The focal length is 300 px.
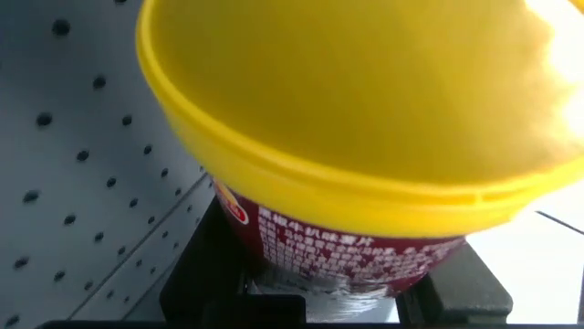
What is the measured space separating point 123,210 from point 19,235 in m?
0.056

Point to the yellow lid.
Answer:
[366,109]

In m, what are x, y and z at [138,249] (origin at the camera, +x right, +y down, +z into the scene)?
(-0.112, 0.060, 0.222)

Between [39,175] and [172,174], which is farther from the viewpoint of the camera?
[172,174]

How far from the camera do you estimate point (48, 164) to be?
14.1 centimetres

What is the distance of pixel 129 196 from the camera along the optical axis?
195mm

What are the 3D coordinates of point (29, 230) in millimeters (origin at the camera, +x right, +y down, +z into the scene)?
(-129, 30, 148)

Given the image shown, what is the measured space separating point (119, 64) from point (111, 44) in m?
0.010

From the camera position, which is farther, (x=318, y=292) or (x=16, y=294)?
(x=16, y=294)

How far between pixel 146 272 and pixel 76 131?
0.452ft

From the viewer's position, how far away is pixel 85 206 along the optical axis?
16.9cm

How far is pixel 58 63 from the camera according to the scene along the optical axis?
0.407 feet

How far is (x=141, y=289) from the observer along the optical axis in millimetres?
241

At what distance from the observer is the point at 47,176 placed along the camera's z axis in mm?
143

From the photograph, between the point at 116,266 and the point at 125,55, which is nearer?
the point at 125,55

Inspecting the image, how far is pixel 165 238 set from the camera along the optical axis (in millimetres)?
242

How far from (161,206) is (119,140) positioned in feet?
0.231

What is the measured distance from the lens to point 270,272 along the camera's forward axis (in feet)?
0.238
